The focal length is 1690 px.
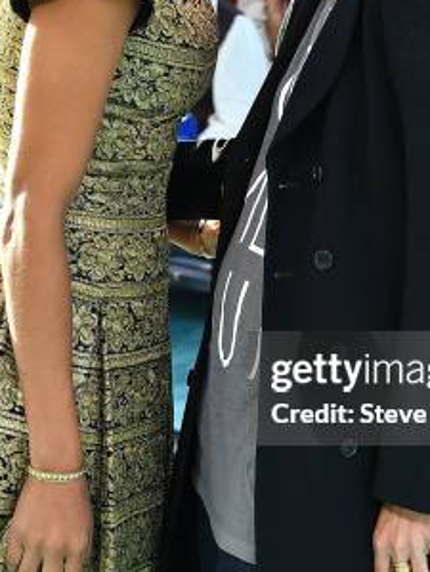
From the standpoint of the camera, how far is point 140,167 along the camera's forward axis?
2.29 m

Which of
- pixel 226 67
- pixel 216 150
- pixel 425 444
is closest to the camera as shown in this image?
pixel 425 444

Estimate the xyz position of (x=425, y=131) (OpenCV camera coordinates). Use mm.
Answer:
(248, -182, 1982)

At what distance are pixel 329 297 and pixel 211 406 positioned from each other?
0.32 metres

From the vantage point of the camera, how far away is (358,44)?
207 cm

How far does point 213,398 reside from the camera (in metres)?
2.32

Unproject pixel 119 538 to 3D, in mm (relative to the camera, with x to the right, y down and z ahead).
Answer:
(-130, 345, 2345)

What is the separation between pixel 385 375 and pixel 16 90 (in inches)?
23.9

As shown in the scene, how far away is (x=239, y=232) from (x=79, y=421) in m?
0.33

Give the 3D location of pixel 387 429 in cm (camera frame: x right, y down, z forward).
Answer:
(21, 18, 209)

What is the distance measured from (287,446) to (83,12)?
23.7 inches

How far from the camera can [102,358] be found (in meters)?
2.29

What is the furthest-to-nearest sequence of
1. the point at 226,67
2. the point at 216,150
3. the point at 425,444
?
1. the point at 226,67
2. the point at 216,150
3. the point at 425,444

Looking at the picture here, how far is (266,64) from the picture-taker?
567 cm

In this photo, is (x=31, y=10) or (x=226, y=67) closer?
(x=31, y=10)

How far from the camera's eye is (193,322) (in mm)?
6382

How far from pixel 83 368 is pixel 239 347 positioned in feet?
0.70

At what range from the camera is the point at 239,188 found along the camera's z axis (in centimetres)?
230

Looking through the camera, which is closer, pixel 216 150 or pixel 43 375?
pixel 43 375

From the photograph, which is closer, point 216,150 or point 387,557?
point 387,557

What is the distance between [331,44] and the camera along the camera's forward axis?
2.07 meters

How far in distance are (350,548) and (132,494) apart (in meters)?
0.38

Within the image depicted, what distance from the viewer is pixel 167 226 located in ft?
8.17
